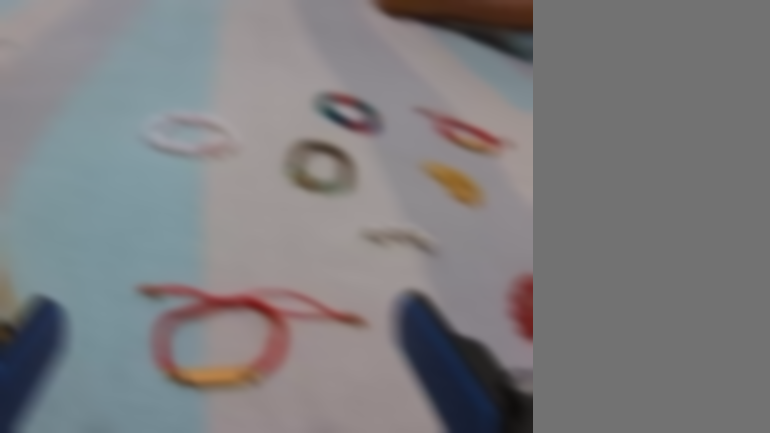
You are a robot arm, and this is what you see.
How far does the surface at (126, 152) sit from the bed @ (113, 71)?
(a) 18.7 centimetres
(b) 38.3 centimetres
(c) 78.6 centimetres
a
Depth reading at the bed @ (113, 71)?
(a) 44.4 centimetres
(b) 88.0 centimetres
a
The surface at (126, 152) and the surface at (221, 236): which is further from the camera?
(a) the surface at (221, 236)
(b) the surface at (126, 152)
b
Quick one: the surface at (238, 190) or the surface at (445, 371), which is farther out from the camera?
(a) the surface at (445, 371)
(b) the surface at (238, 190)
b
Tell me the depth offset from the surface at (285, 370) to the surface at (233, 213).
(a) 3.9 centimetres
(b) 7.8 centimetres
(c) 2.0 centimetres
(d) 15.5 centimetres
b
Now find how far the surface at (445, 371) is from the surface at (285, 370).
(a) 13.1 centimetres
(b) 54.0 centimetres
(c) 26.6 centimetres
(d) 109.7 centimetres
a
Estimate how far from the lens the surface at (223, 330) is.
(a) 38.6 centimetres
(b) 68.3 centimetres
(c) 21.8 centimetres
c
